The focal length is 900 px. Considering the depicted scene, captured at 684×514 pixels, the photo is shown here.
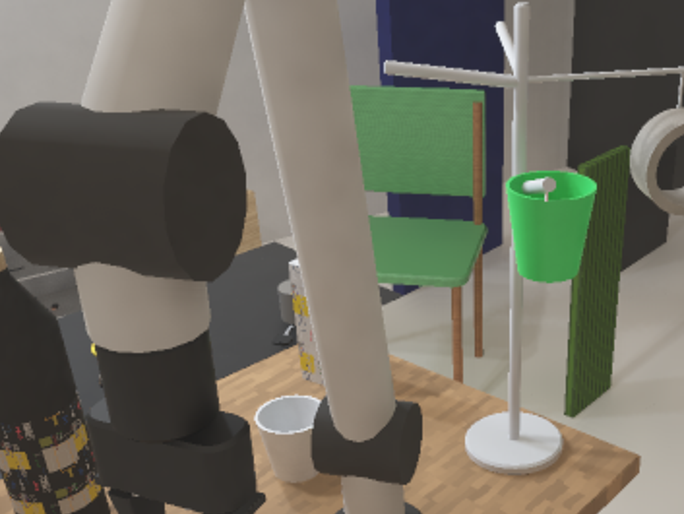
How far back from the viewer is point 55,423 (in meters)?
0.91

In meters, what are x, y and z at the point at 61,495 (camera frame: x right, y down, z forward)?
(-0.278, 0.241, 0.937)

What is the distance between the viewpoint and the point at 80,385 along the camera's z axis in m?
1.27

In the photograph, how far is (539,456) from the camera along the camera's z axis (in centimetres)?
100.2

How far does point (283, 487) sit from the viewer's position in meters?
1.02

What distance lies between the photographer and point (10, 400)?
0.89 meters

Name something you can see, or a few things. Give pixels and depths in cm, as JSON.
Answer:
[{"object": "cup", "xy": [289, 447], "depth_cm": 99.4}, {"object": "bottle", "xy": [30, 406], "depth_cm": 89.4}]

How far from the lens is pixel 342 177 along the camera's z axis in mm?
669

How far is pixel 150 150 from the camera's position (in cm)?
41.3

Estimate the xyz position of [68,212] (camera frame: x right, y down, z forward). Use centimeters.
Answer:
(-11.7, -1.7, 42.4)

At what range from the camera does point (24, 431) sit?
2.959 feet
